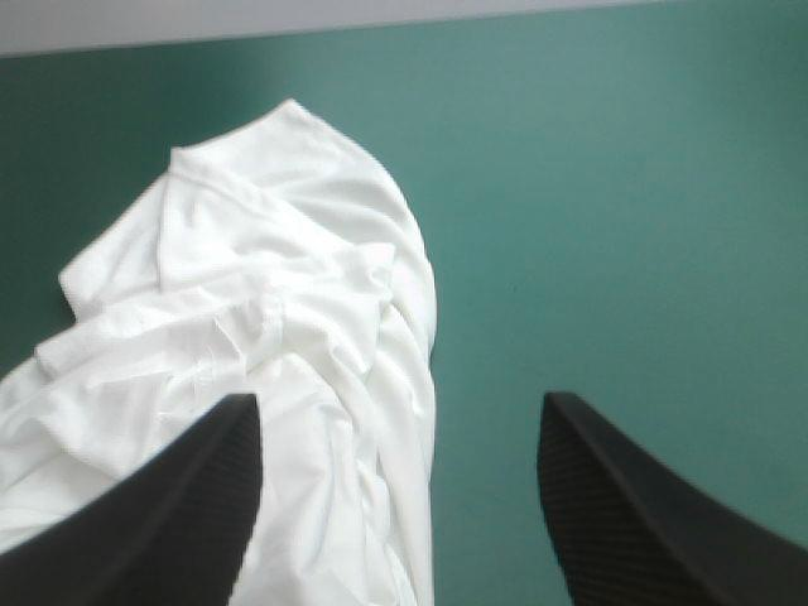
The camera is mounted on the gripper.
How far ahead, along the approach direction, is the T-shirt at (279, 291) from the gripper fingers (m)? 0.251 metres
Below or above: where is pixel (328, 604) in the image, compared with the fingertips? below
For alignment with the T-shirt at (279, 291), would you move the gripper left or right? left
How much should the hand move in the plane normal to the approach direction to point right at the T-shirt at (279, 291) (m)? 0.072 metres left, then 0.074 metres down
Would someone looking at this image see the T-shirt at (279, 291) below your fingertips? no
